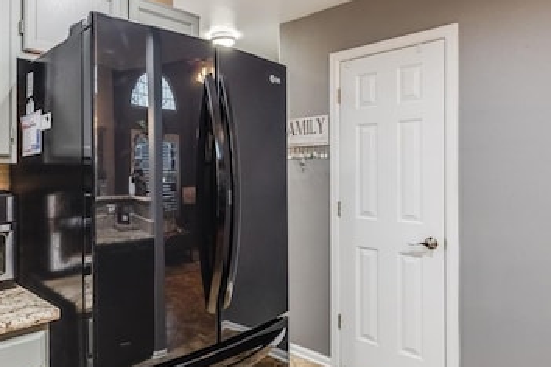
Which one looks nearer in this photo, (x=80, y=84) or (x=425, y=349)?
(x=80, y=84)

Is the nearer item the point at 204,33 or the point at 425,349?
the point at 425,349

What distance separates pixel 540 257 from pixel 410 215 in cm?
62

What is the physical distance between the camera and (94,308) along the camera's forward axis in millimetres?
1166

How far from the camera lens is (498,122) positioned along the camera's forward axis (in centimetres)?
245

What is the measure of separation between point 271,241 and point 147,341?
65 cm

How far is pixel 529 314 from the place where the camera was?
2395 mm

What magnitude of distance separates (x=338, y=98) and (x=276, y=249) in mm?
1493

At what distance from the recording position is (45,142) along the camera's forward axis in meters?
1.34

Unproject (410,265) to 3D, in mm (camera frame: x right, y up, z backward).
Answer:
(759, -480, -2730)

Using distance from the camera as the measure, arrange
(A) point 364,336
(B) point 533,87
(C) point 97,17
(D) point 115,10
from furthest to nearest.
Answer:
(A) point 364,336, (B) point 533,87, (D) point 115,10, (C) point 97,17

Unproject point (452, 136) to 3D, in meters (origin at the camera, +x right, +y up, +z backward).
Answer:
(0.94, 0.27, -2.56)

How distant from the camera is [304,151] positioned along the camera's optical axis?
10.2 ft

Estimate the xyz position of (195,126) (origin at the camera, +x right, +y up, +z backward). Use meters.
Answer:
(-0.28, 0.20, -1.39)

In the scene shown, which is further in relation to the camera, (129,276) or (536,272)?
(536,272)

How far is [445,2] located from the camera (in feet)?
8.42

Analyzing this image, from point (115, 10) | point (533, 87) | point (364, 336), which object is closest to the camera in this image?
point (115, 10)

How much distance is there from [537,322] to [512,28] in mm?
1469

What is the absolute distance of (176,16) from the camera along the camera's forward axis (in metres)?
1.99

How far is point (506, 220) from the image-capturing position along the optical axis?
8.03ft

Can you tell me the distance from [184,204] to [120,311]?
0.39m

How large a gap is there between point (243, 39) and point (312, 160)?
4.55ft

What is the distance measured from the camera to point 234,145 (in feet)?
4.89
